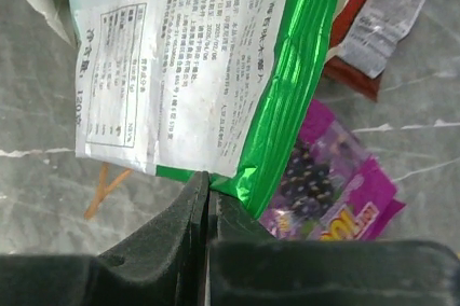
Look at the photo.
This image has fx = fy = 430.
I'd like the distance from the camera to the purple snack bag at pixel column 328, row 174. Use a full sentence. In this image, the depth of the purple snack bag at pixel column 328, row 174 is roughly 0.381 m.
